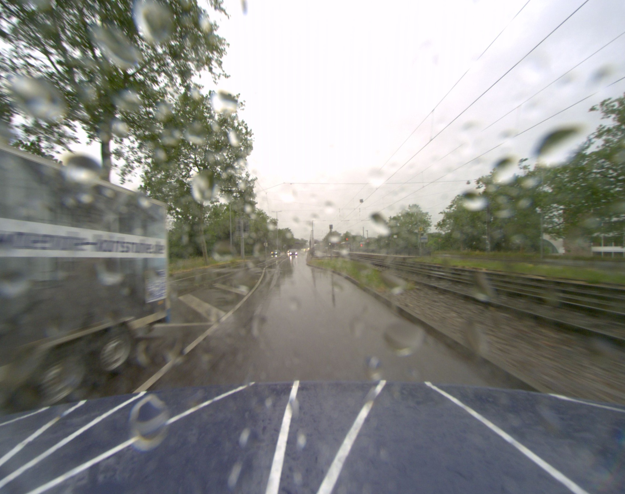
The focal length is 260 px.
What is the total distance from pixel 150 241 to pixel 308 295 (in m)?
5.54

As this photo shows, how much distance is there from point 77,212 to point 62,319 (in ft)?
4.12

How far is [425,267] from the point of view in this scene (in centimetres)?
1877

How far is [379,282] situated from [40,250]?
9166mm

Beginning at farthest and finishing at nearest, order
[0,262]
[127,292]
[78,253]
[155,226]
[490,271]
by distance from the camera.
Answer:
[490,271], [155,226], [127,292], [78,253], [0,262]

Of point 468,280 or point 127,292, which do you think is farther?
point 468,280

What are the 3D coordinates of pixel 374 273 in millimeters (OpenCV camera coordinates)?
(2730, 1196, 11675)

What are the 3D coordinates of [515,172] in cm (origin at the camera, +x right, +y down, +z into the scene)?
(2484, -907, 3346)

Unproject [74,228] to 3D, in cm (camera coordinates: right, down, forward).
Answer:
(-286, -22, 290)

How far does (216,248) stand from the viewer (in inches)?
2388

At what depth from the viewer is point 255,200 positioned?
25.2 metres

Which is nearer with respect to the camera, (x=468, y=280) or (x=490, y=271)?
(x=468, y=280)

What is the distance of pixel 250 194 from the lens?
24.7 m

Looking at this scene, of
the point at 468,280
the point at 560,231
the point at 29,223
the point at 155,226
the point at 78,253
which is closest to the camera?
the point at 29,223

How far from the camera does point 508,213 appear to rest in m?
38.2

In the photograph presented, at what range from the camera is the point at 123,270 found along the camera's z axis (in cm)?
362

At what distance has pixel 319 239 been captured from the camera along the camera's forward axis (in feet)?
170

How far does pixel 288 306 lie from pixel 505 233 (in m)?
53.1

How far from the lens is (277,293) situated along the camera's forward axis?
986 centimetres

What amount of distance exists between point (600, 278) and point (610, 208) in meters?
25.5

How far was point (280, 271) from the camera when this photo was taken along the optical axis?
63.4ft

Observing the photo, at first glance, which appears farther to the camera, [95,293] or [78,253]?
[95,293]

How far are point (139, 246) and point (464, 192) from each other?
5385 centimetres
